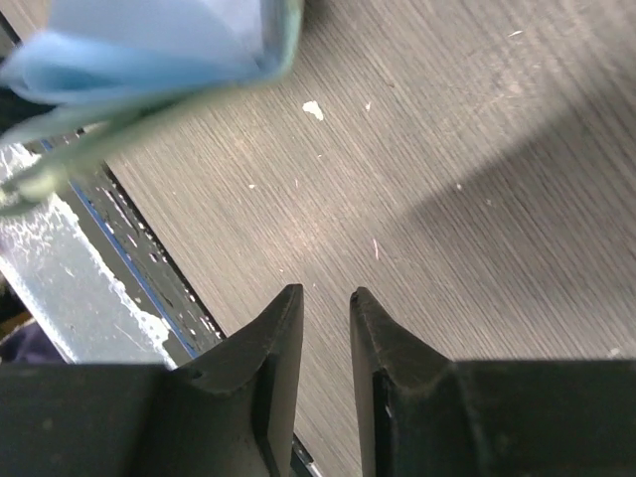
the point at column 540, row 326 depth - 154mm
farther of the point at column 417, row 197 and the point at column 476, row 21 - the point at column 417, row 197
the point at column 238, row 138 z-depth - 216mm
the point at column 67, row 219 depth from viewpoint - 419mm
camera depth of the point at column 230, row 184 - 237mm
